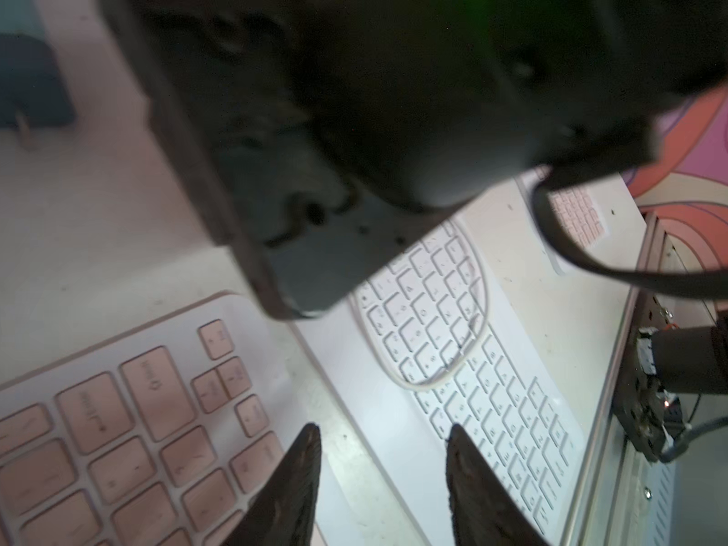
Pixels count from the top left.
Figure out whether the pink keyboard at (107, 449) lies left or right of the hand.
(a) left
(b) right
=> a
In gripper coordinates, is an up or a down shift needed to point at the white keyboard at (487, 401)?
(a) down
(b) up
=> a
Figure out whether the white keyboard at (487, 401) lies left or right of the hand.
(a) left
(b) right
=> b
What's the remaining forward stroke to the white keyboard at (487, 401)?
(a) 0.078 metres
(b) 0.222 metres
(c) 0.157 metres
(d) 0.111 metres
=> a
